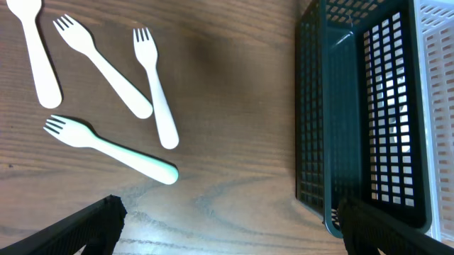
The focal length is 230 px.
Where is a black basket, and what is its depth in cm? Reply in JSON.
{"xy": [362, 160], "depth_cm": 32.5}
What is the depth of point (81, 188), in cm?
25.4
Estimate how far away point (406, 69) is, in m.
0.274
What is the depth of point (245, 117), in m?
0.305
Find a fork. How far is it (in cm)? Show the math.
Position in the image: (68, 130)
Endpoints: (46, 121), (176, 179)
Apparent size = √((176 − 46)² + (179 − 121)²) = 142 px
Real size ≈ 15.9 cm
Distance = focal length × real size / apparent size = 230 × 15.9 / 142 = 25.8 cm
